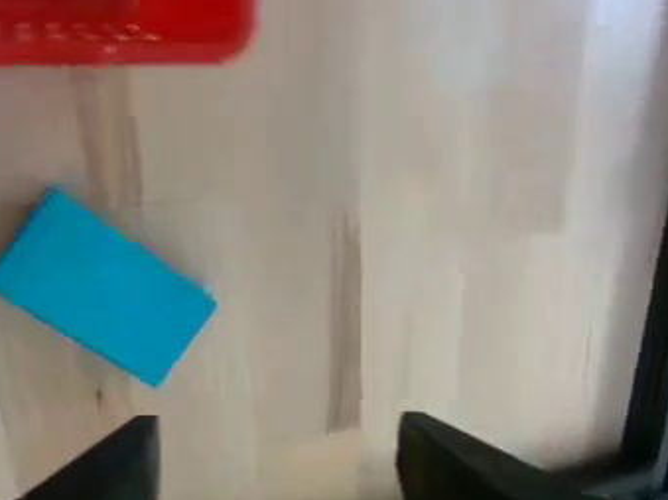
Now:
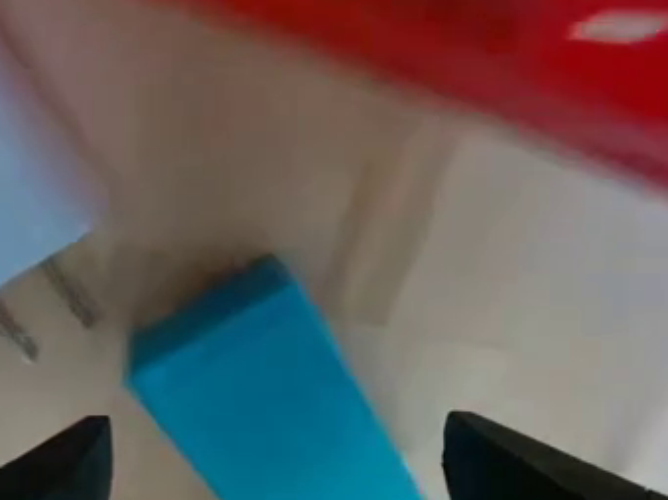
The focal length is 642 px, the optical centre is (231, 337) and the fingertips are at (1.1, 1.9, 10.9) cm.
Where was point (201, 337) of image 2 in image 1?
[19, 240]
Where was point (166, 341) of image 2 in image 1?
[1, 250]
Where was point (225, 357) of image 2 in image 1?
[37, 246]
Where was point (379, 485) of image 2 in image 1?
[181, 301]
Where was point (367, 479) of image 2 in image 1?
[171, 300]
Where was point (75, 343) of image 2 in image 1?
out of view
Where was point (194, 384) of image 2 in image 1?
[29, 272]
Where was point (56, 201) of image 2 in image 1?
out of view
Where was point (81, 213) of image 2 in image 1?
out of view
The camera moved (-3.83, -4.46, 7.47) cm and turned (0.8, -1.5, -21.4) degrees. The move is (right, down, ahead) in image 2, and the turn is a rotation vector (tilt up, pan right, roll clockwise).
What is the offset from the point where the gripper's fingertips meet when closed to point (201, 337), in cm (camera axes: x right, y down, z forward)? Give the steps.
Match in image 1: (19, 240)
Lens distortion: small
Corrected for the turn = (19, 240) rotated by (-0.8, 1.5, 21.4) degrees = (85, 183)
Parallax in y = 183 - 337 = -154 px
Pixels from centre = 183 - 337 = -154 px
Depth = (focal length * move down - pixels from centre * move ahead) / parallax = (642 * (-4.46) - (-154) * 7.47) / (-154) = (-2863.32 - (-1150.38)) / (-154) = -1712.94 / (-154) = 11.1 cm
Right of the camera = (x - centre x) * depth / focal length = (201 - 231) * 11.1 / 642 = -0.5 cm
Down from the camera = (y - centre y) * depth / focal length = (337 - 337) * 11.1 / 642 = 0.0 cm
Offset = (right, down, depth) - fingertips = (-0.5, 0.0, 11.1) - (1.1, 1.9, 10.9) = (-1.6, -1.9, 0.2) cm
Between the fingers? maybe
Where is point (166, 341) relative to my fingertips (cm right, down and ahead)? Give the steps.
Match in image 1: (1, 250)
Lens distortion: small
Corrected for the turn = (1, 250) rotated by (-0.8, 1.5, 21.4) degrees = (65, 186)
Parallax in y = 186 - 341 = -155 px
Pixels from centre = 186 - 337 = -151 px
Depth = (focal length * move down - pixels from centre * move ahead) / parallax = (642 * (-4.46) - (-151) * 7.47) / (-155) = (-2863.32 - (-1127.97)) / (-155) = -1735.35 / (-155) = 11.2 cm
Right of the camera = (x - centre x) * depth / focal length = (166 - 231) * 11.2 / 642 = -1.1 cm
Down from the camera = (y - centre y) * depth / focal length = (341 - 337) * 11.2 / 642 = 0.1 cm
Offset = (right, down, depth) - fingertips = (-1.1, 0.1, 11.2) - (1.1, 1.9, 10.9) = (-2.2, -1.8, 0.3) cm
Between the fingers? maybe
